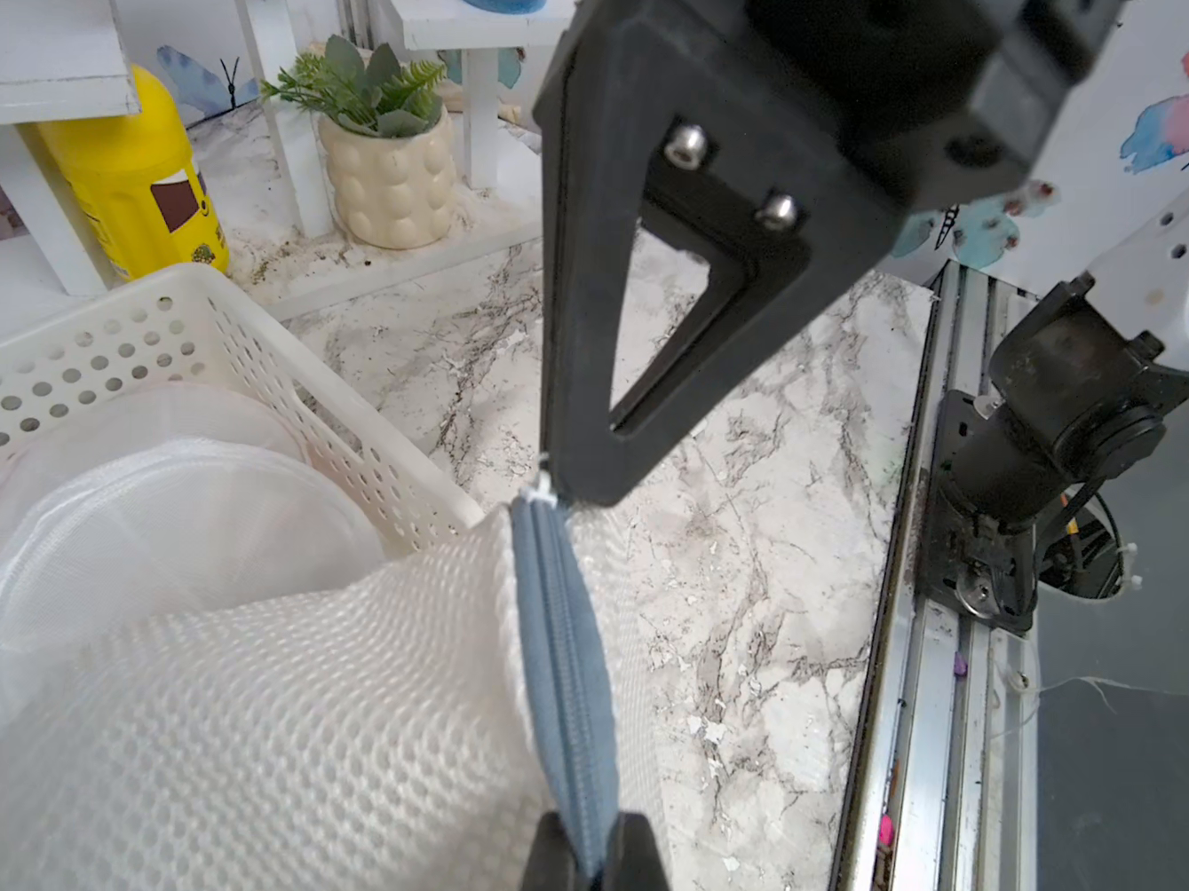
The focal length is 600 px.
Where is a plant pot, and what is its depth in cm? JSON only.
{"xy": [391, 177], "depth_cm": 44.4}
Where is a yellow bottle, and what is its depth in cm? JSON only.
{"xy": [124, 158], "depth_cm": 34.7}
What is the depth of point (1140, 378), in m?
0.306
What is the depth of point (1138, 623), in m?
0.403
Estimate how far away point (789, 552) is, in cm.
39.8
